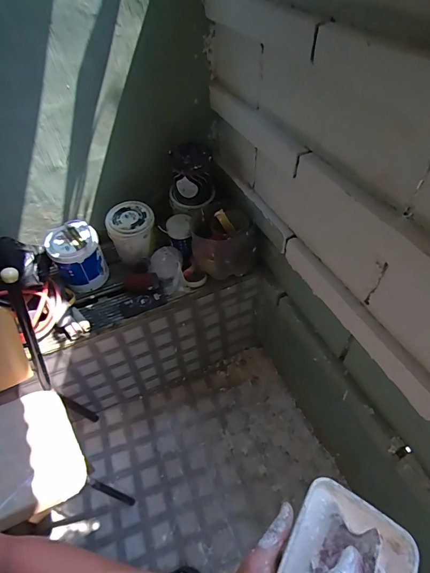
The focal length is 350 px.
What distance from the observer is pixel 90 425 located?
5.013 ft

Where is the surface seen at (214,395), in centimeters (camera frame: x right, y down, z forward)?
(-0.4, 50.3, 163.1)

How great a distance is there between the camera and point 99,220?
144.0 centimetres

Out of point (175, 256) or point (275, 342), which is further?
point (275, 342)

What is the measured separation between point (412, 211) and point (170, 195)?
3.041 ft

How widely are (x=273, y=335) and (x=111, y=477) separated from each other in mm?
927

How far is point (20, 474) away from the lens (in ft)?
3.169

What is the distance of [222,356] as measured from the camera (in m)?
1.745

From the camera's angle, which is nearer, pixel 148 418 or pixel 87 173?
pixel 87 173

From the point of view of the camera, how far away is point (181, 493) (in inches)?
54.17

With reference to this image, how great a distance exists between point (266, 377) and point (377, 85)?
1.284 m

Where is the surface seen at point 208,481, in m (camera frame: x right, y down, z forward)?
(-0.024, 0.769, 1.397)

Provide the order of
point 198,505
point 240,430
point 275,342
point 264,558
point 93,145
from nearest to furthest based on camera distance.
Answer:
point 264,558
point 93,145
point 198,505
point 240,430
point 275,342

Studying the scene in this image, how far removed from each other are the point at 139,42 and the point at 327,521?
1218 millimetres

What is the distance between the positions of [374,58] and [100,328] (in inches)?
42.39

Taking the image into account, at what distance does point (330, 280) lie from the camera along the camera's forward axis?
1.037 meters

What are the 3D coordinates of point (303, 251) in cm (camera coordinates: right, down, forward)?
(27.6, -10.9, 110.8)

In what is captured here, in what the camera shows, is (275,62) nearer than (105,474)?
Yes

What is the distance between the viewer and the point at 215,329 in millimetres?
1549

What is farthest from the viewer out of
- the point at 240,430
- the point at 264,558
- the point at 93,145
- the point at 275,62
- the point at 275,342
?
the point at 275,342

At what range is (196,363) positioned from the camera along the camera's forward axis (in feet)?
5.436

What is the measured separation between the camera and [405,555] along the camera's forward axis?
1.123 feet

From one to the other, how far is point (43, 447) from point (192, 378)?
78.2 cm
